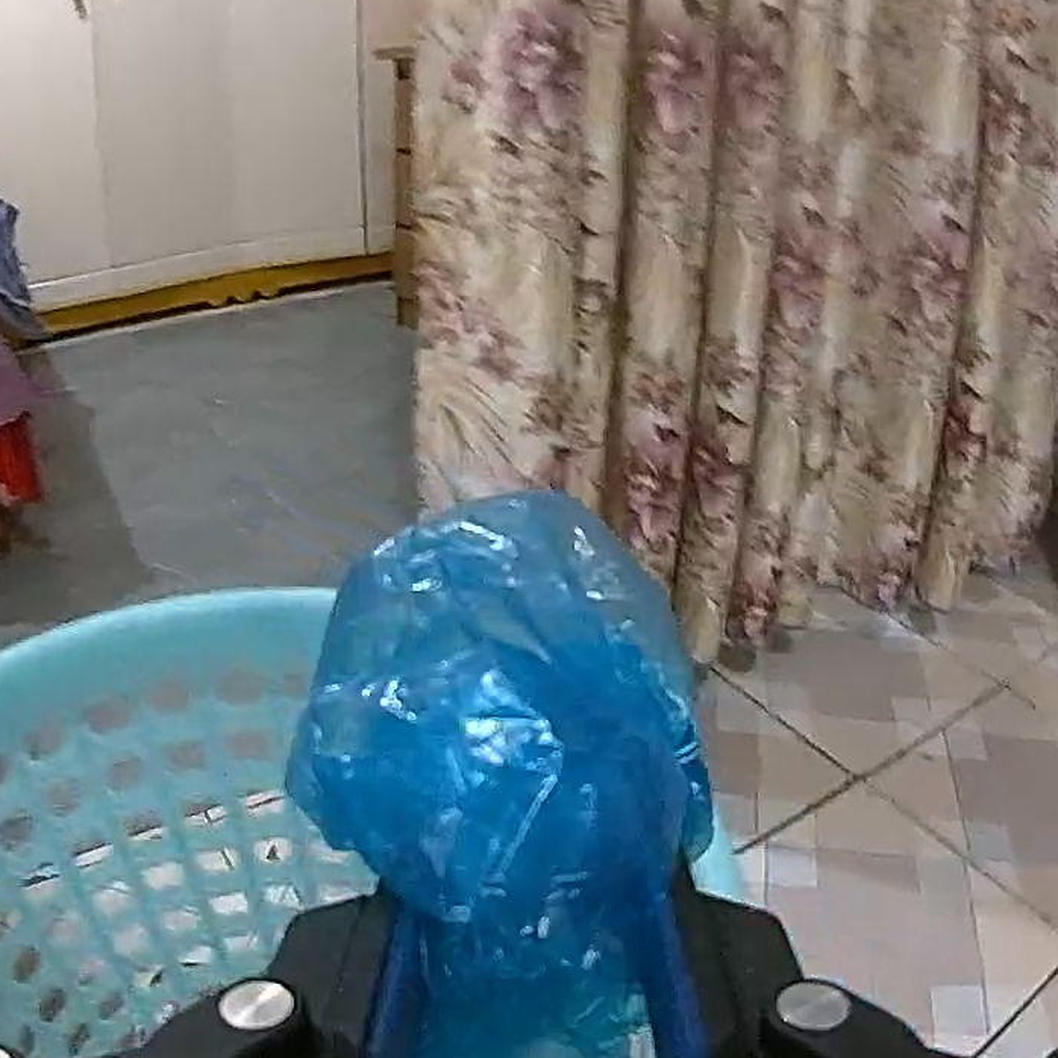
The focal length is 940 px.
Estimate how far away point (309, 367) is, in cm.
209.8
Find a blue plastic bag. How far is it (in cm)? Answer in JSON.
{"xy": [496, 731], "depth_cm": 9.3}
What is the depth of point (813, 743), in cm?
100.0
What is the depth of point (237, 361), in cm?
213.0
